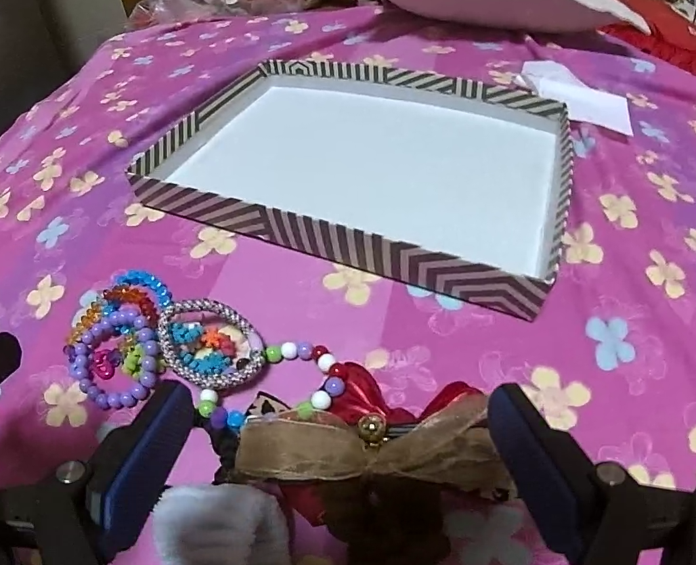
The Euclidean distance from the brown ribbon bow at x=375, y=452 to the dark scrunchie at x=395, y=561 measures 49 millimetres.
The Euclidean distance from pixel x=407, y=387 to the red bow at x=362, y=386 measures 27 millimetres.
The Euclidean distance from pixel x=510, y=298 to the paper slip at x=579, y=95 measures 296 millimetres.
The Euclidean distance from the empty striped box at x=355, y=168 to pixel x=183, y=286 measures 166 millimetres.
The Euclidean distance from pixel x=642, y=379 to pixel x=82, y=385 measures 342 millimetres.
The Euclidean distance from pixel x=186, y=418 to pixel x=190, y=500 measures 58 millimetres.
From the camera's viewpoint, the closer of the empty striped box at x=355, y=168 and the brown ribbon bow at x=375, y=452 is the brown ribbon bow.
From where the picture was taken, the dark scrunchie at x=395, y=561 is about 136 millimetres away.
